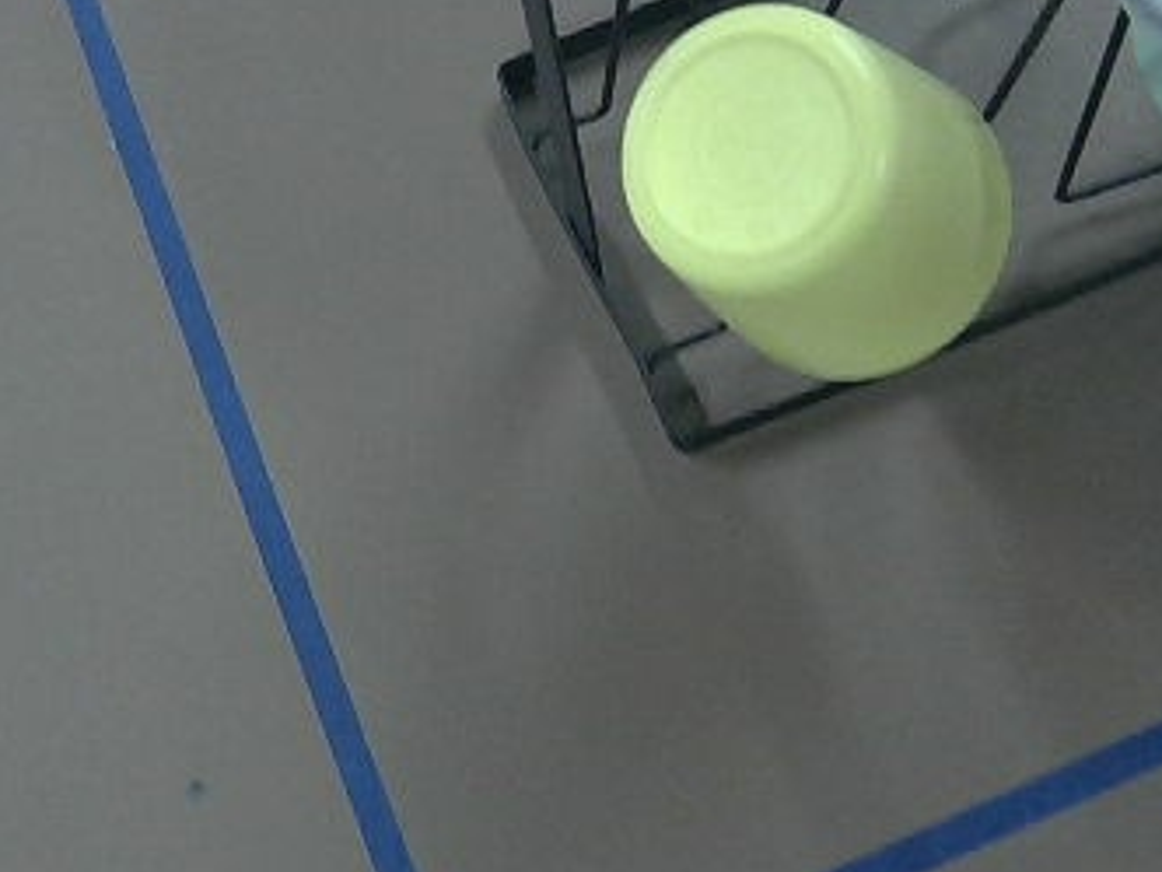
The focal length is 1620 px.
So how far away from us is the yellow-green cup in this picture? Tell me briefly.
The camera sees the yellow-green cup at a depth of 31.7 centimetres.
How wide is the yellow-green cup, for grasping purposes? Tell me briefly.
Width-wise, the yellow-green cup comes in at 6.4 centimetres.
